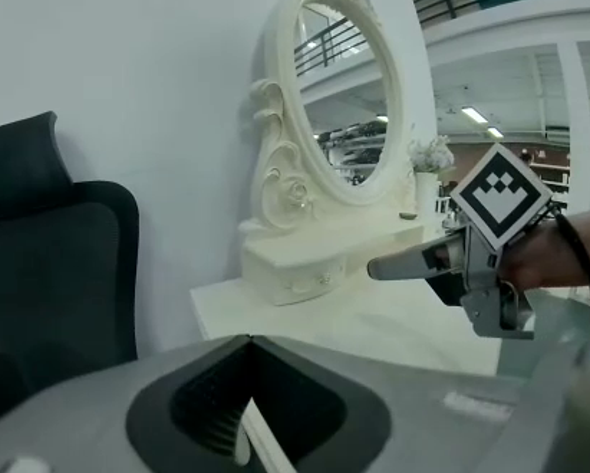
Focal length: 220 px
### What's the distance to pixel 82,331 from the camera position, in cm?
Around 23.9 cm.

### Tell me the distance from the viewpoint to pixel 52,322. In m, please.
Close to 0.208 m.

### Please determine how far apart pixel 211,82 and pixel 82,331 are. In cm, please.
My estimate is 56.7 cm.

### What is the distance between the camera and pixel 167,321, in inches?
Roughly 17.2 in from the viewpoint.

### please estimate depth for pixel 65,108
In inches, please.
Its depth is about 9.3 in.

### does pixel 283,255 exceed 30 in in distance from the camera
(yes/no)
No.

